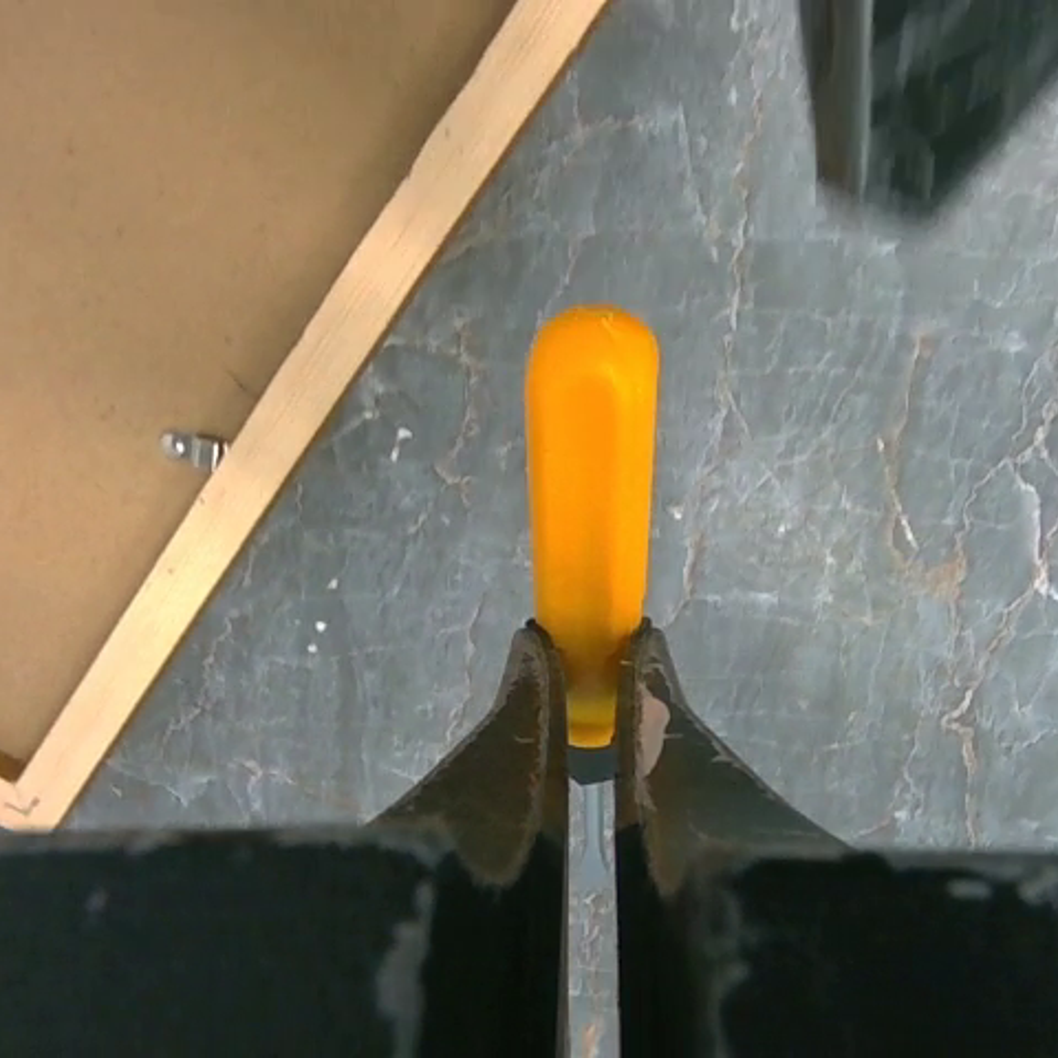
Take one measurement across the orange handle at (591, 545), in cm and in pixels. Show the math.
True size ≈ 1.5 cm
Opposite edges: (532, 545), (649, 545)
Apparent size = 649 - 532 = 117 px
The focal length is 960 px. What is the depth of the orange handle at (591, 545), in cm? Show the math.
Depth = focal length · true size / apparent size = 960 · 1.5 / 117 = 12.3 cm
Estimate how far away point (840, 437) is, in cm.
25.1
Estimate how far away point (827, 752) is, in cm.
28.2
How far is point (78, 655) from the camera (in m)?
0.256
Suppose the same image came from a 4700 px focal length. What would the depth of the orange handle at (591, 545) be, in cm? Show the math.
Depth = focal length · true size / apparent size = 4700 · 1.5 / 117 = 60.3 cm
